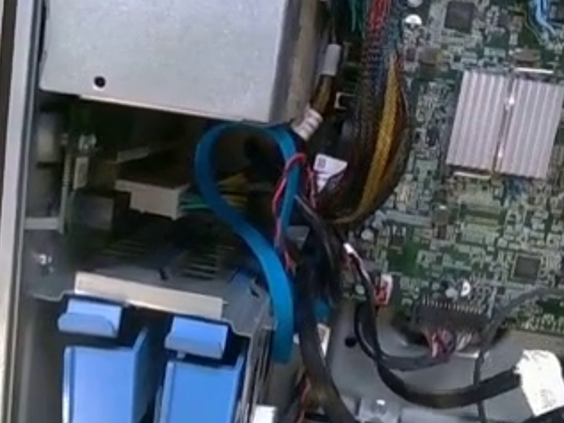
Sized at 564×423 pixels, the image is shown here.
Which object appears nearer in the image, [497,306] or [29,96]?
[29,96]

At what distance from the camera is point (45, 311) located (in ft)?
0.717

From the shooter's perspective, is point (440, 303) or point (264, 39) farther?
point (440, 303)

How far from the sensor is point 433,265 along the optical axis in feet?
1.067

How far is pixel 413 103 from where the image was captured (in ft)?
1.029

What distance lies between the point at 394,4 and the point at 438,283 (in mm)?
140

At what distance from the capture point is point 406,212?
0.323 m

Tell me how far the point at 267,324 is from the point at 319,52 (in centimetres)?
11.3

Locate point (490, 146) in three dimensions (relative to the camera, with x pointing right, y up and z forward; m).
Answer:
(0.089, 0.028, 0.306)

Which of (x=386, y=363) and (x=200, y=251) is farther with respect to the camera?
(x=386, y=363)

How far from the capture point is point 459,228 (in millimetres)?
321

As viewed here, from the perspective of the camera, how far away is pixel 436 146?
1.038 feet

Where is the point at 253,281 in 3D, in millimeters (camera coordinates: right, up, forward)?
(-10, -24, 243)

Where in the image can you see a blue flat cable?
(253, 235)

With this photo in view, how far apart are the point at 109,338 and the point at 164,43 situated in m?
0.087

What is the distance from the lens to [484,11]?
305mm

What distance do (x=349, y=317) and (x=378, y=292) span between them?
2.2 centimetres

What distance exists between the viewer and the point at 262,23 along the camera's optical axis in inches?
6.94
